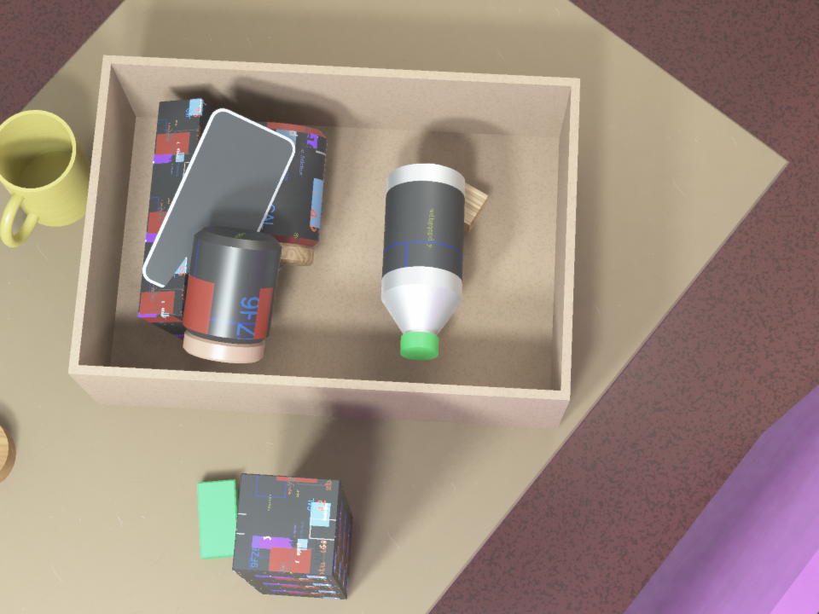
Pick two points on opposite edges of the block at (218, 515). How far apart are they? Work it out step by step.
Actual size ≈ 6.1 cm
Edges: (217, 481), (220, 557)
Apparent size = √((220 − 217)² + (557 − 481)²) = 76 px
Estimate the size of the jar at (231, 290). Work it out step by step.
Actual size ≈ 10.1 cm
Edges: (221, 360), (240, 229)
Apparent size = √((240 − 221)² + (360 − 229)²) = 132 px
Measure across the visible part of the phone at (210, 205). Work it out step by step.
Actual size ≈ 7.1 cm
Edges: (177, 191), (261, 228)
Apparent size = √((261 − 177)² + (228 − 191)²) = 92 px
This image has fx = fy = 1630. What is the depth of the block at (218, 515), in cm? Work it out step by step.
Distance from the camera = focal length × actual size / apparent size = 1630 × 6.1 / 76 = 130.8 cm
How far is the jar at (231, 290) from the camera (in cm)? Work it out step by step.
Distance from the camera = focal length × actual size / apparent size = 1630 × 10.1 / 132 = 124.7 cm
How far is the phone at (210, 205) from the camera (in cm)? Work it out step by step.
Distance from the camera = focal length × actual size / apparent size = 1630 × 7.1 / 92 = 125.8 cm
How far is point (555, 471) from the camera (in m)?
2.14
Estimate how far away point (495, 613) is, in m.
2.10
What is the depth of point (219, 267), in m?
1.21
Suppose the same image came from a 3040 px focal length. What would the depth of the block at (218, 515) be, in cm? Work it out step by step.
Distance from the camera = focal length × actual size / apparent size = 3040 × 6.1 / 76 = 244.0 cm
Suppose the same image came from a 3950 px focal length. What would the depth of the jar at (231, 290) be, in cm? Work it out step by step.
Distance from the camera = focal length × actual size / apparent size = 3950 × 10.1 / 132 = 302.2 cm
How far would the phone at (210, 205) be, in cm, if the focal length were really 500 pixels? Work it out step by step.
Distance from the camera = focal length × actual size / apparent size = 500 × 7.1 / 92 = 38.6 cm
